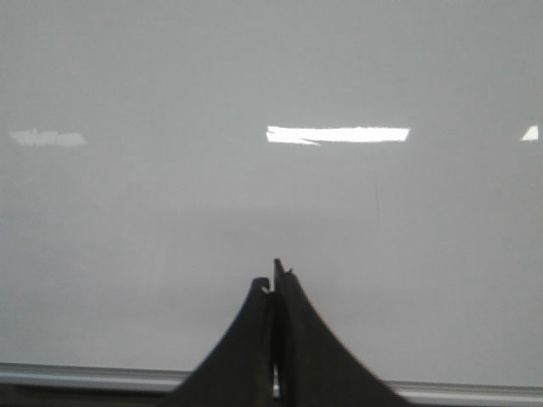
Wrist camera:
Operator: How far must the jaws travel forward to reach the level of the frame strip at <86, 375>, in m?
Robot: around 0.195 m
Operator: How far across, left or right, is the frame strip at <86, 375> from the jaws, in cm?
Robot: 16.7 cm left
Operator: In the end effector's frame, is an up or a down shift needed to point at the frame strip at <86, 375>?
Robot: down
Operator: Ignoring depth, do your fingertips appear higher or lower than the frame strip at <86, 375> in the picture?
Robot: higher
